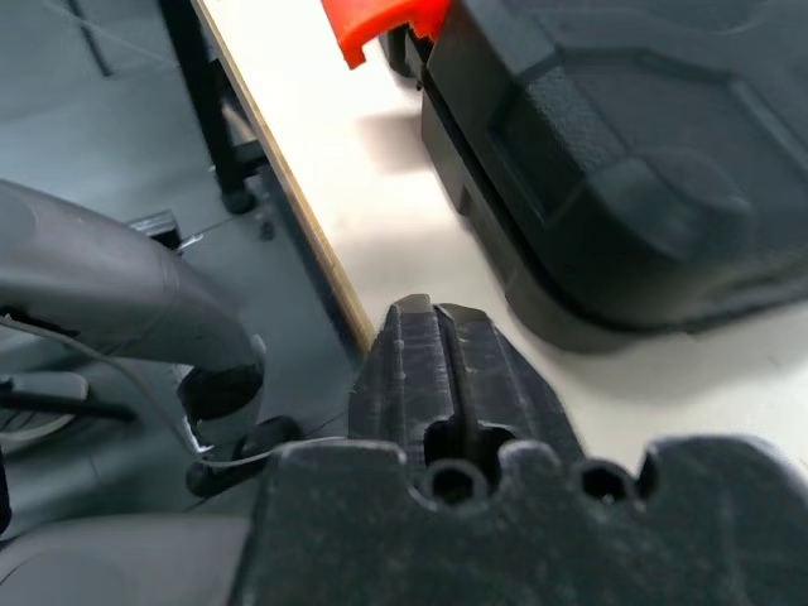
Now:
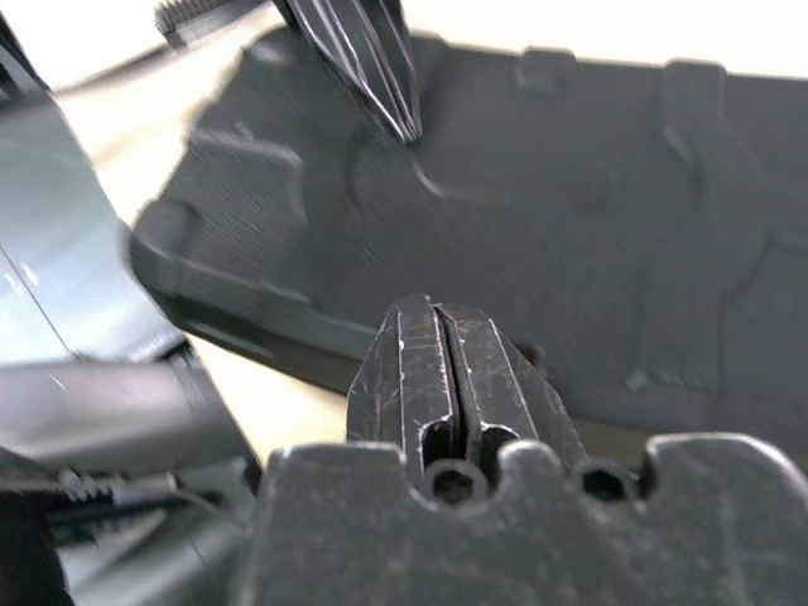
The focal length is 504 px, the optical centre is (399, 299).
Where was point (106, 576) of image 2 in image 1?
out of view
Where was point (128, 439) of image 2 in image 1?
[93, 295]
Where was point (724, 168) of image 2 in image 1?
out of view
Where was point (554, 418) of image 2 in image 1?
on the gripper
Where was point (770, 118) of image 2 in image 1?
out of view
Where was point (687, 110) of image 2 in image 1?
out of view
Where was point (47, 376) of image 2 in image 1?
[21, 198]
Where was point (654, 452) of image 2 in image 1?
on the gripper
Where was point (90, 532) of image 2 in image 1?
out of view
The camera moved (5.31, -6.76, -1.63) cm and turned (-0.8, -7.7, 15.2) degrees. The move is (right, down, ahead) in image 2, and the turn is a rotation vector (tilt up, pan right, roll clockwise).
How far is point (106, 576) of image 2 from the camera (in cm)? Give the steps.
In image 1: out of view, so can't triangulate
Estimated depth ≈ 73.5 cm
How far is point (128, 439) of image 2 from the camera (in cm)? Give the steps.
In image 1: (93, 295)
Lens distortion: small
With the camera's turn undone = (93, 295) rotated by (0.8, 7.7, -15.2) degrees = (187, 355)
Disparity in y = 355 − 439 = -84 px
Pixels from centre = 355 − 299 = 56 px
Depth = (focal length × move down − pixels from centre × move ahead) ÷ disparity = (504 × (-6.76) − 56 × (-1.63)) ÷ (-84) = (-3407.04 − (-91.28)) ÷ (-84) = -3315.76 ÷ (-84) = 39.5 cm
